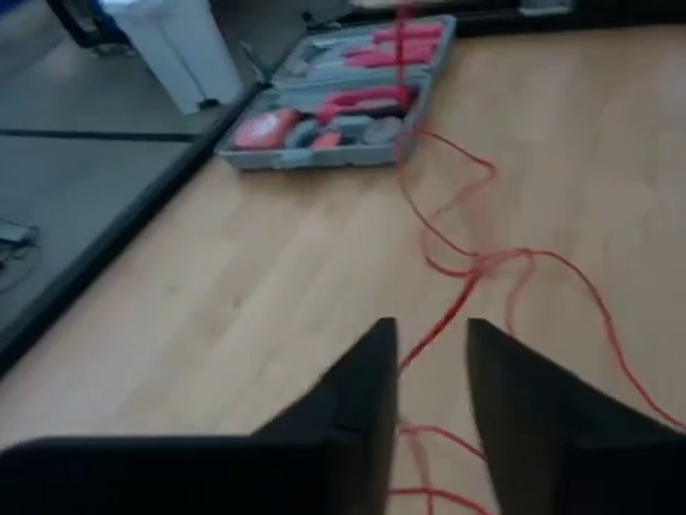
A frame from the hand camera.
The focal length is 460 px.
1. Looking at this photo, is pixel [675, 67] or pixel [39, 116] farther from where the picture was taken? Reply in plain English.
Pixel [39, 116] is the farther one.
2. How far away from the viewer does pixel [506, 136] sit? Give it in cm. No need to be exact. Reply in plain English.
About 39 cm.
3. For the log: distance between pixel [346, 182] and pixel [506, 136]? Give it in cm. No need to be exact. Reply in plain English.
The distance is about 15 cm.
4. What's the camera's distance to pixel [127, 140]? Give it in cm. No need to be exact. Reply in plain English.
I'd say 266 cm.
5. Is pixel [346, 182] nearer than 20 cm to the camera or not? Reply YES or NO.
NO
6. Could you work out the distance between pixel [39, 116] and pixel [675, 67]? Give it in cm. No need to be exact. Reply in plain English.
My estimate is 388 cm.
7. Give the range difference of pixel [65, 106] relative to pixel [559, 166]. Give it in cm. No need to be exact. Reply in plain English.
Pixel [65, 106] is 300 cm farther back.
